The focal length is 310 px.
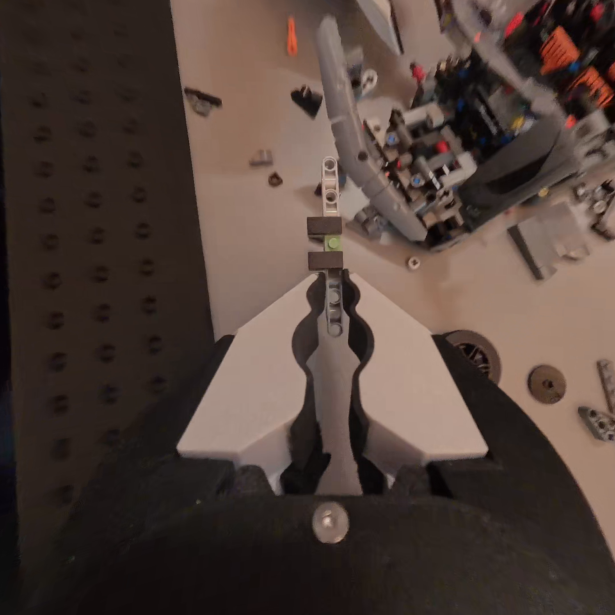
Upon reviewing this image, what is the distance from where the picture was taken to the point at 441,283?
0.650 feet

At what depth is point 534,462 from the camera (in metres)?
0.059

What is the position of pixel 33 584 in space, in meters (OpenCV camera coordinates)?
(-0.126, 0.129, 0.158)

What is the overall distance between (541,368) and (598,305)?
2.45 inches

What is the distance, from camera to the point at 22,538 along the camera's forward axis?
6.36 inches

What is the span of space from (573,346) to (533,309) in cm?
3.5

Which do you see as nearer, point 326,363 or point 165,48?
point 326,363

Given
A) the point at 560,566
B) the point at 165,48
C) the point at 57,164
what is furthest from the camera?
the point at 165,48

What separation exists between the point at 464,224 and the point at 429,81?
0.094 metres

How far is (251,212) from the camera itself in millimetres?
206

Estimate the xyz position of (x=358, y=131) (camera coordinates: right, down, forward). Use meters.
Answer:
(0.027, -0.091, 0.161)

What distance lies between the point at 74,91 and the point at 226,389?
0.219m

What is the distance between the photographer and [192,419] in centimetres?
7.2

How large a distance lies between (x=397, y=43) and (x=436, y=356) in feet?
0.697

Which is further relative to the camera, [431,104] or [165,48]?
[165,48]

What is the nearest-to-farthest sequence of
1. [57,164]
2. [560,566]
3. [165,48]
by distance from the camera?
[560,566] → [57,164] → [165,48]

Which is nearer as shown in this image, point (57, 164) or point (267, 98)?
point (57, 164)

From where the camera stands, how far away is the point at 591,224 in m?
0.202

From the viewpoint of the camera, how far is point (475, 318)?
194 millimetres

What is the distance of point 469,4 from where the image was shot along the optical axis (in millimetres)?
130

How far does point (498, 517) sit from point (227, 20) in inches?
12.13

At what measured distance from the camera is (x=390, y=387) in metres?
0.076

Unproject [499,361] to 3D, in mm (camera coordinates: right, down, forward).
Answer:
(115, 32, 177)
